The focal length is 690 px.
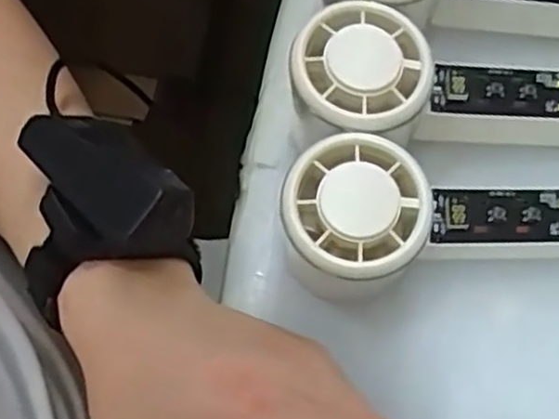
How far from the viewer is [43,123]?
0.292m

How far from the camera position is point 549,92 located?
0.296 metres

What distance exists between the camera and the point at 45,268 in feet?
0.945

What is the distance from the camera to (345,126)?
0.274 m

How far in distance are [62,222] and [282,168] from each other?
4.03 inches

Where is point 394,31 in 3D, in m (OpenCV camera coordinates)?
(0.047, -0.071, 0.287)

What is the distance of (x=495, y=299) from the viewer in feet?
0.962

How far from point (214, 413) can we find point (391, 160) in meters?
0.115

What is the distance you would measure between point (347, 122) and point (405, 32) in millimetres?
47

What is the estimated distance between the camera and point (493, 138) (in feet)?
1.019

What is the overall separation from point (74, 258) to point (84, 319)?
0.076 feet

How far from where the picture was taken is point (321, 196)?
0.260 meters

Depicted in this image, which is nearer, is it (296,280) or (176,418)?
(176,418)

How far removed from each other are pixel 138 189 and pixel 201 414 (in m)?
0.083

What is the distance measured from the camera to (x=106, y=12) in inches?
22.70

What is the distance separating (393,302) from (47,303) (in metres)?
0.141

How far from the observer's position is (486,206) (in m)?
0.277

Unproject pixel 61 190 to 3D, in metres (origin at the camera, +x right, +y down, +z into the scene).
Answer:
(-0.080, -0.005, 0.277)

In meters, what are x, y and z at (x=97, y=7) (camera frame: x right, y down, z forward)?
(-0.131, -0.146, 0.569)
